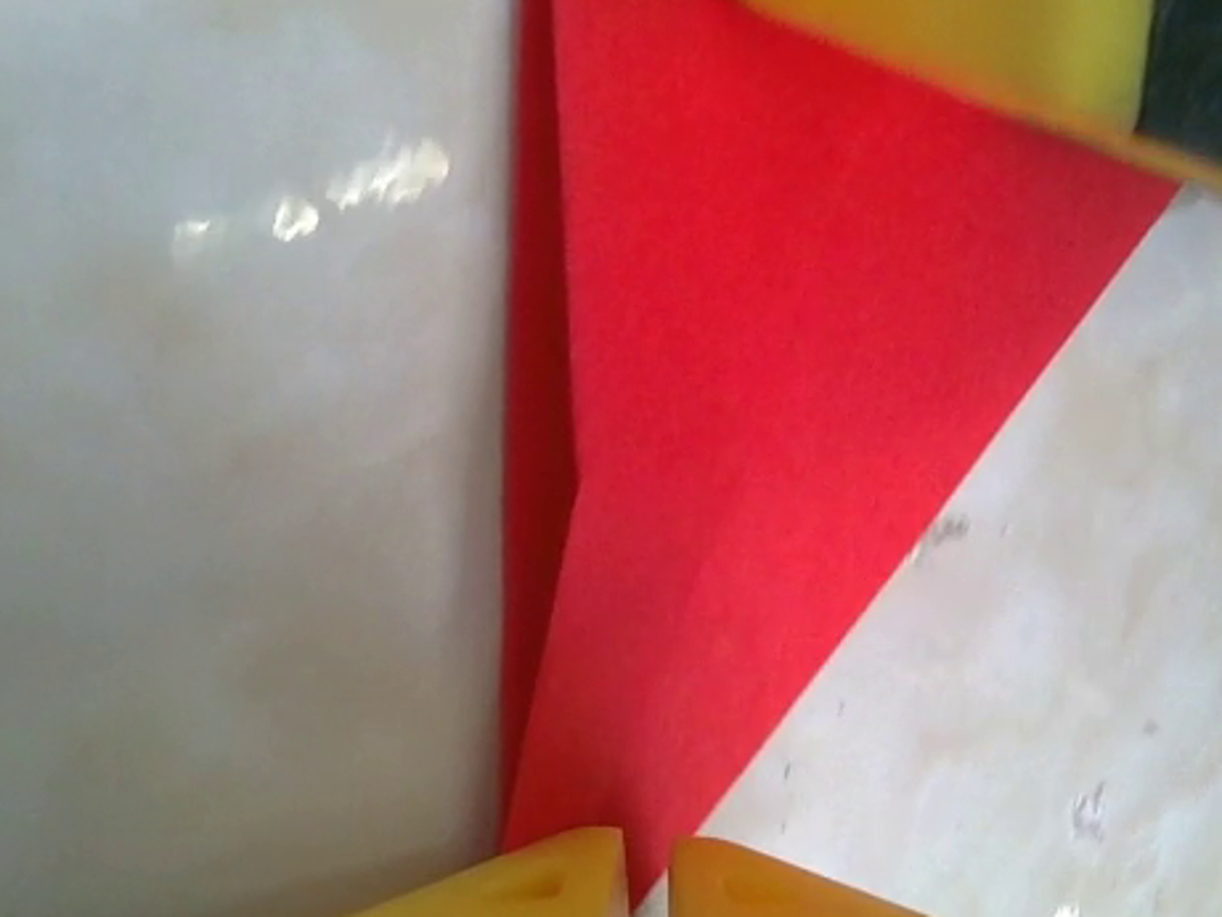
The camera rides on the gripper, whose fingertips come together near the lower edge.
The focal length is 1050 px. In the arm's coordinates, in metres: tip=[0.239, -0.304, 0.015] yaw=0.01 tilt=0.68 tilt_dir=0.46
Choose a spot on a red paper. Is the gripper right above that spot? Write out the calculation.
Red paper: at (833, 263)
Spot straight below the gripper: (629, 872)
Offset right in the picture ≈ 0.022 m
Offset up in the picture ≈ 0.055 m
Picture right, in the arm's axes = (cos(yaw), sin(yaw)) = (cos(0.01), sin(0.01)) = (1.000, 0.010)
Picture up, in the arm's axes = (-sin(yaw), cos(yaw)) = (-0.010, 1.000)
Move = offset right × picture right + offset up × picture up = 0.022 × (1.000, 0.010) + 0.055 × (-0.010, 1.000) = (0.021, 0.055) m
Goal = tip + move = (0.239, -0.304) + (0.021, 0.055) = (0.260, -0.249) m
Distance to move = √(0.021² + 0.055²) = 0.059 m
Lined up (within 0.02 m)? 0.059 ≥ 0.02, so no
